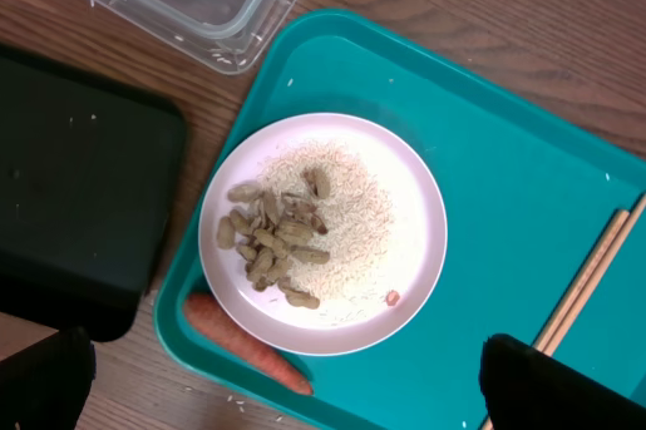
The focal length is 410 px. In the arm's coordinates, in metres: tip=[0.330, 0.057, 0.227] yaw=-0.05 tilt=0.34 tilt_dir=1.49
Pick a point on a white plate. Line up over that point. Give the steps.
White plate: at (285, 325)
Going straight down, the gripper lands at: (283, 218)
Offset right in the image ≈ 0.003 m
Offset up in the image ≈ -0.090 m
Image right, in the arm's axes = (cos(yaw), sin(yaw)) = (cos(-0.05), sin(-0.05)) = (0.999, -0.050)
Image up, in the arm's axes = (-sin(yaw), cos(yaw)) = (0.050, 0.999)
Move = offset right * image right + offset up * image up = 0.003 * (0.999, -0.050) + (-0.090) * (0.050, 0.999) = (-0.002, -0.090) m
Target = tip + move = (0.330, 0.057) + (-0.002, -0.090) = (0.328, -0.033) m
Distance to move = sqrt((-0.002)^2 + (-0.090)^2) = 0.090 m
Lined up to begin with (within 0.02 m)? 0.090 >= 0.02, so no
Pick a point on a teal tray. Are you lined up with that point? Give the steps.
Teal tray: at (536, 181)
Going straight down, the gripper lands at: (283, 218)
Offset right in the image ≈ 0.199 m
Offset up in the image ≈ 0.029 m
Image right, in the arm's axes = (cos(yaw), sin(yaw)) = (cos(-0.05), sin(-0.05)) = (0.999, -0.050)
Image up, in the arm's axes = (-sin(yaw), cos(yaw)) = (0.050, 0.999)
Move = offset right * image right + offset up * image up = 0.199 * (0.999, -0.050) + 0.029 * (0.050, 0.999) = (0.200, 0.019) m
Target = tip + move = (0.330, 0.057) + (0.200, 0.019) = (0.530, 0.076) m
Distance to move = sqrt(0.200^2 + 0.019^2) = 0.201 m
Lined up (within 0.02 m)? 0.201 >= 0.02, so no
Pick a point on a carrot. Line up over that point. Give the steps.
Carrot: at (205, 315)
Going straight down, the gripper lands at: (283, 218)
Offset right in the image ≈ -0.059 m
Offset up in the image ≈ -0.075 m
Image right, in the arm's axes = (cos(yaw), sin(yaw)) = (cos(-0.05), sin(-0.05)) = (0.999, -0.050)
Image up, in the arm's axes = (-sin(yaw), cos(yaw)) = (0.050, 0.999)
Move = offset right * image right + offset up * image up = -0.059 * (0.999, -0.050) + (-0.075) * (0.050, 0.999) = (-0.063, -0.072) m
Target = tip + move = (0.330, 0.057) + (-0.063, -0.072) = (0.267, -0.015) m
Distance to move = sqrt((-0.063)^2 + (-0.072)^2) = 0.096 m
Lined up to begin with (within 0.02 m)? 0.096 >= 0.02, so no
